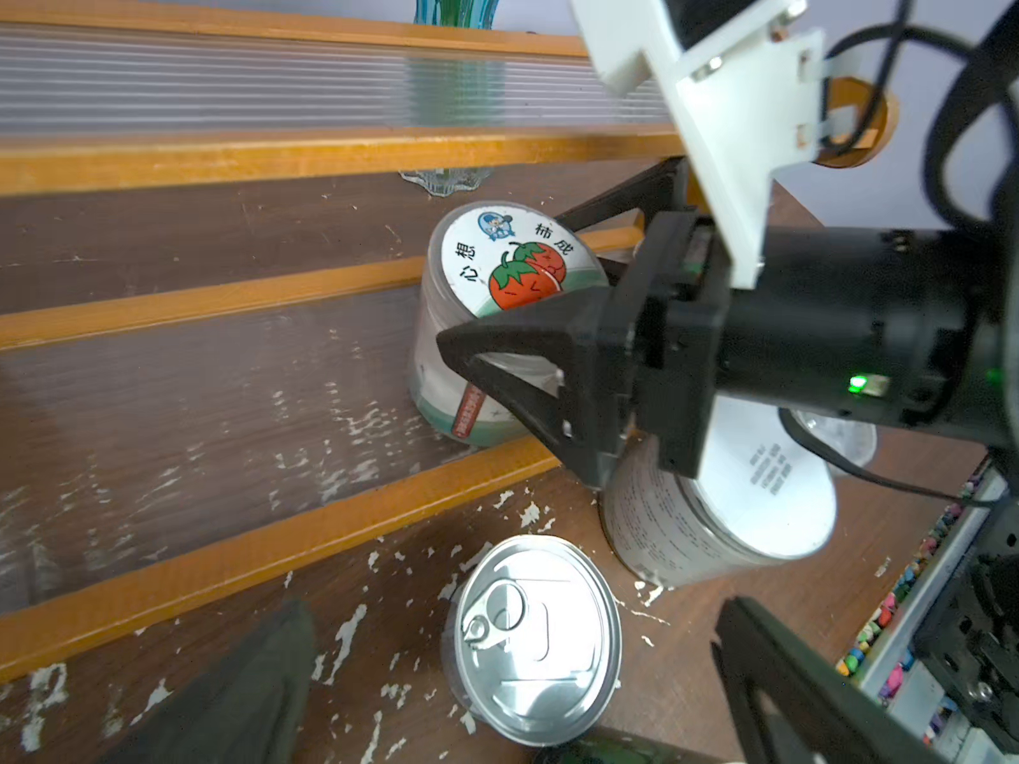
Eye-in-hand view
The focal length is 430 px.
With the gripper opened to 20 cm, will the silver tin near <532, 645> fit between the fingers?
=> Yes
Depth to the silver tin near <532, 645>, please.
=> 18.3 cm
